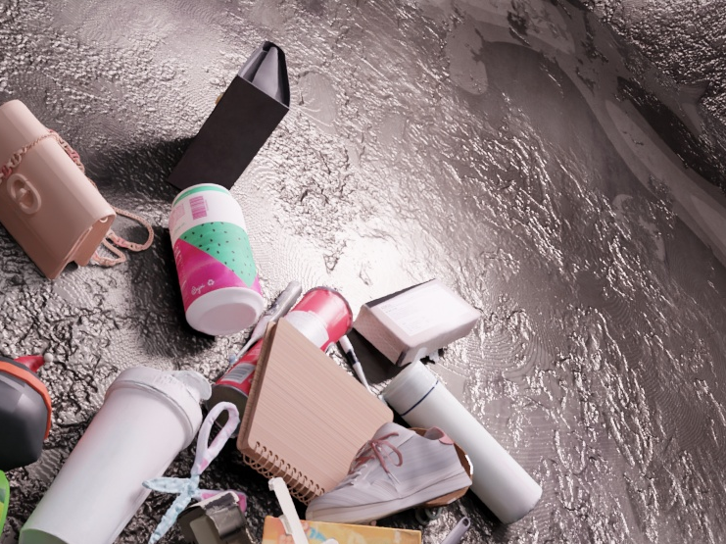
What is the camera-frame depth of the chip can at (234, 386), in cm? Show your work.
Edge pixels: (212, 407), (343, 296)
Actual size parallel to the image plane ≈ 19.5 cm
Size in pixels = √((343 − 212)² + (407 − 296)²) = 172 px
Focal length ≈ 900 px
Depth = focal length × actual size ÷ size in pixels = 900 × 19.5 ÷ 172 = 102.0 cm
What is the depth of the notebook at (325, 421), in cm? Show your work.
Edge pixels: (263, 340), (374, 435)
Actual size parallel to the image plane ≈ 15.8 cm
Size in pixels = √((374 − 263)² + (435 − 340)²) = 146 px
Depth = focal length × actual size ÷ size in pixels = 900 × 15.8 ÷ 146 = 97.4 cm
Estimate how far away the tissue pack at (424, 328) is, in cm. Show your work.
Edge pixels: (367, 342), (471, 304)
Actual size parallel to the image plane ≈ 14.9 cm
Size in pixels = √((471 − 367)² + (342 − 304)²) = 111 px
Depth = focal length × actual size ÷ size in pixels = 900 × 14.9 ÷ 111 = 120.8 cm
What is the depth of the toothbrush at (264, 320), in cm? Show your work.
Edge pixels: (300, 283), (230, 362)
Actual size parallel to the image plane ≈ 12.5 cm
Size in pixels = √((300 − 230)² + (362 − 283)²) = 106 px
Depth = focal length × actual size ÷ size in pixels = 900 × 12.5 ÷ 106 = 106.1 cm
